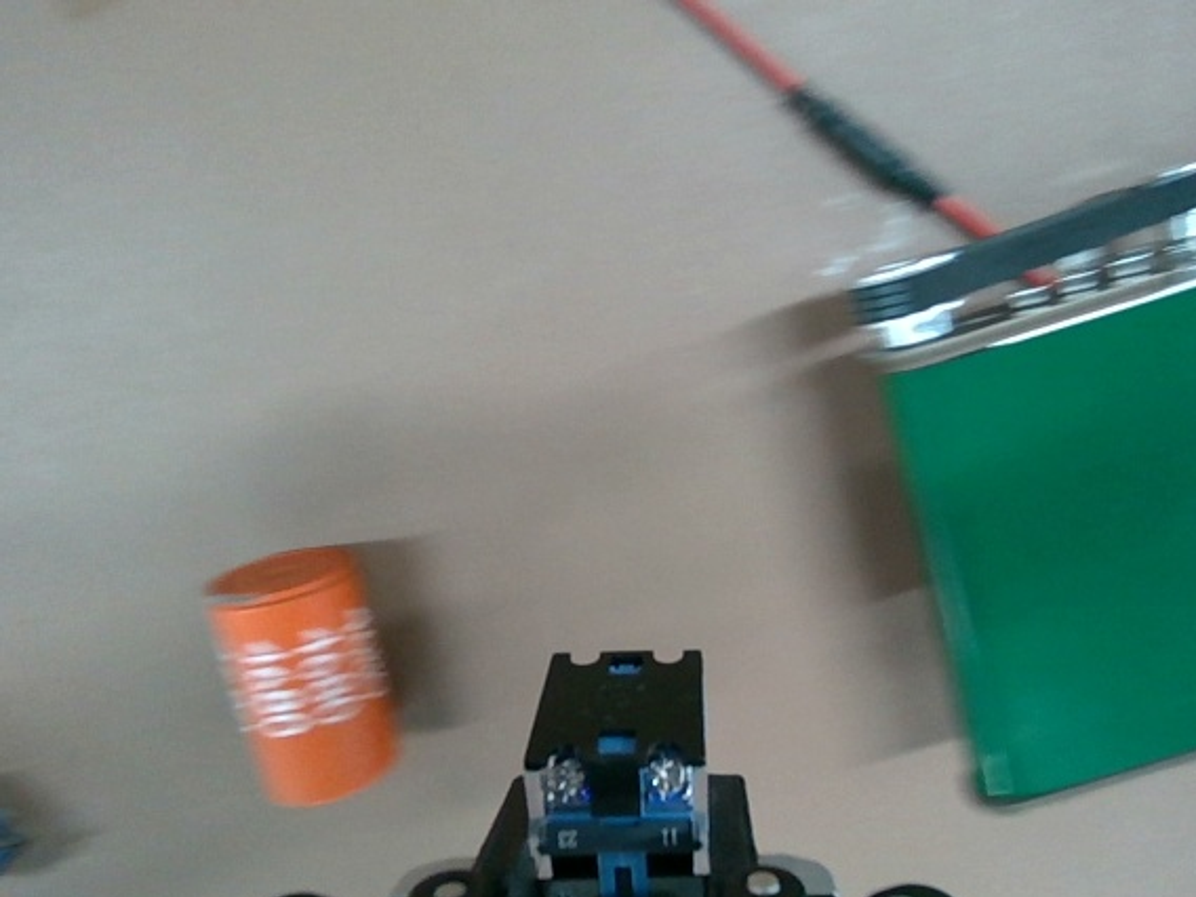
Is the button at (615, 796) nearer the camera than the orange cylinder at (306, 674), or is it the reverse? button
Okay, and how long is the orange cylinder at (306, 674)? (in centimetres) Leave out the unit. 8.7
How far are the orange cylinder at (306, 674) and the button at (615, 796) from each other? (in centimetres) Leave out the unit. 17.8
